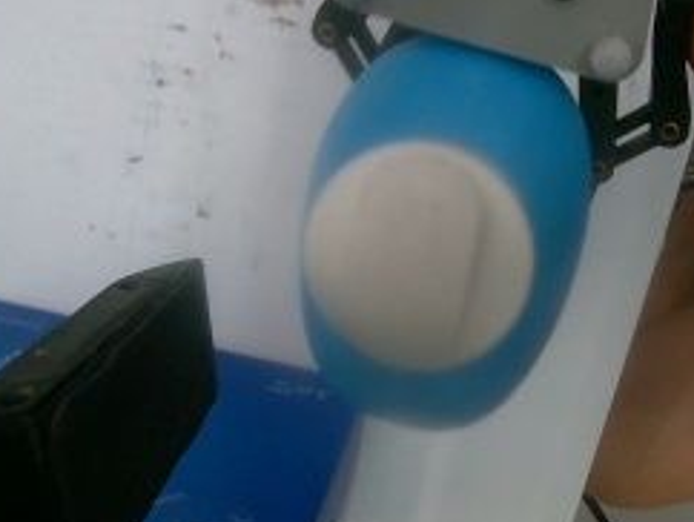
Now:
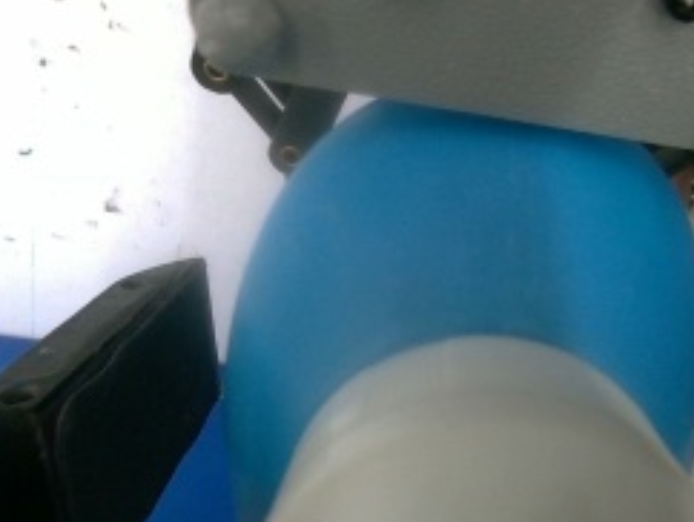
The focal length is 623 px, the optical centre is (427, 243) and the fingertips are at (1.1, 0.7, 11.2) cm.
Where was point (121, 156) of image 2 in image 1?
[217, 167]
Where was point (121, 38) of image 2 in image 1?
[229, 65]
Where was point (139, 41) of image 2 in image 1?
[243, 68]
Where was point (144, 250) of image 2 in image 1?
[227, 254]
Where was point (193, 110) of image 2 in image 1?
[283, 131]
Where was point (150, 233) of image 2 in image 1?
[234, 239]
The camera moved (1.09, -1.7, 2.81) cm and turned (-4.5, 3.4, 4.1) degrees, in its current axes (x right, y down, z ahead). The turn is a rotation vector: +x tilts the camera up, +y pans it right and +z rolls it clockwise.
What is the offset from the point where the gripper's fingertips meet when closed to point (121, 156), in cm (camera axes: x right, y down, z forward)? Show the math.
In image 1: (217, 167)
Lens distortion: small
Without the rotation = (217, 167) rotated by (4.5, -3.4, -4.1) degrees = (165, 132)
Parallax in x = 165 − 121 = 44 px
Pixels from centre = 165 − 427 = -262 px
Depth = (focal length × move right − pixels from centre × move ahead) ÷ parallax = (623 × 1.09 − (-262) × 2.81) ÷ 44 = (679.07 − (-736.22)) ÷ 44 = 1415.29 ÷ 44 = 32.2 cm
Right of the camera ≈ -16.0 cm
Down from the camera ≈ -4.6 cm
From the fingertips = (right, down, depth) − fingertips = (-16.0, -4.6, 32.2) − (1.1, 0.7, 11.2) = (-17.1, -5.3, 21.0) cm
Between the fingers? no
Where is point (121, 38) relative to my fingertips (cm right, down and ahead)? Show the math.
In image 1: (229, 65)
Lens distortion: small
Without the rotation = (229, 65) rotated by (4.5, -3.4, -4.1) degrees = (167, 23)
Parallax in x = 167 − 121 = 46 px
Pixels from centre = 167 − 427 = -260 px
Depth = (focal length × move right − pixels from centre × move ahead) ÷ parallax = (623 × 1.09 − (-260) × 2.81) ÷ 46 = (679.07 − (-730.6)) ÷ 46 = 1409.67 ÷ 46 = 30.6 cm
Right of the camera ≈ -15.2 cm
Down from the camera ≈ -10.2 cm
From the fingertips = (right, down, depth) − fingertips = (-15.2, -10.2, 30.6) − (1.1, 0.7, 11.2) = (-16.3, -10.9, 19.4) cm
Between the fingers? no
